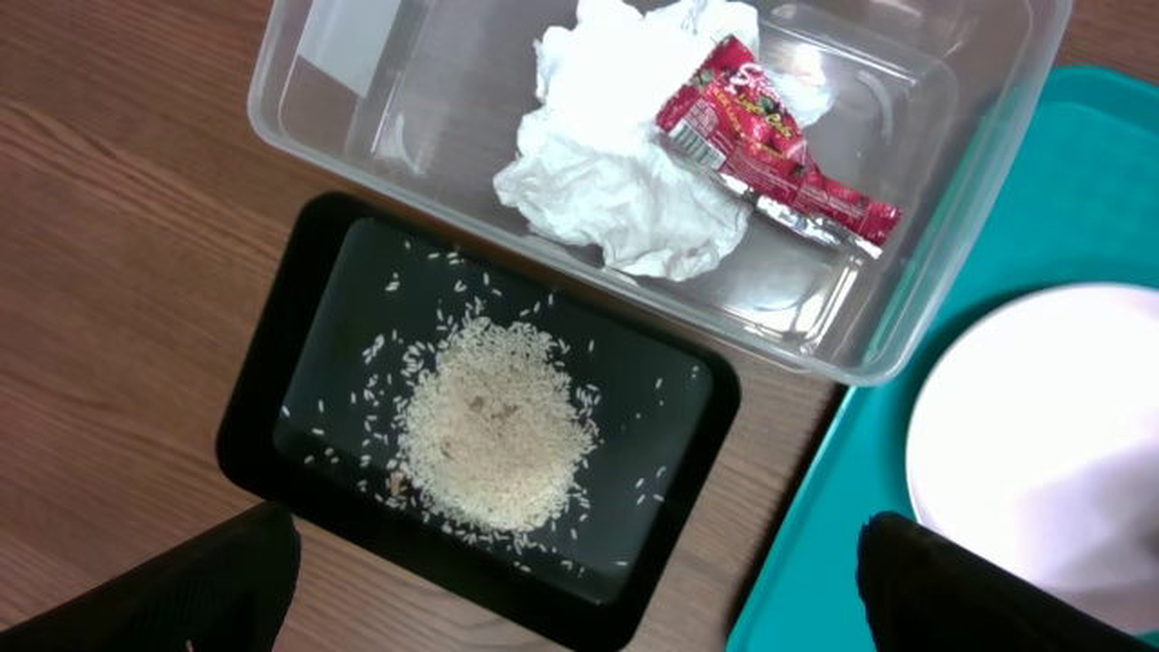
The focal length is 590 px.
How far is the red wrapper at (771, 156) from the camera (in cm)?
31.1
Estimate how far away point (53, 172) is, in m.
0.404
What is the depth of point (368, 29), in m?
0.322
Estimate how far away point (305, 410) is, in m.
0.385
